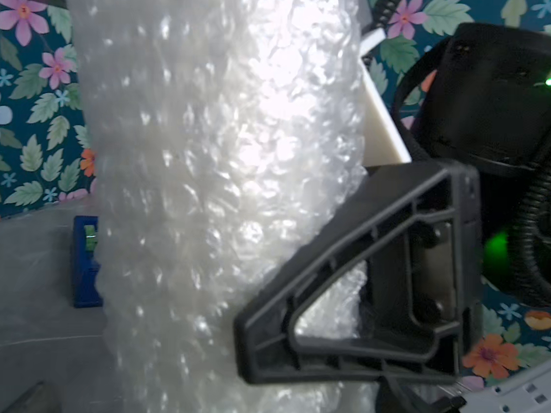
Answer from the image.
[request] Shift needed to aim at the bubble wrap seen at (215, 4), excluding any forward motion?
[reply] Just 2 mm to the left and 93 mm up.
[request] How far in front of the tool tip does the bubble wrap sit along the approach axis, ignoring sideways offset?
[reply] 21 mm or so.
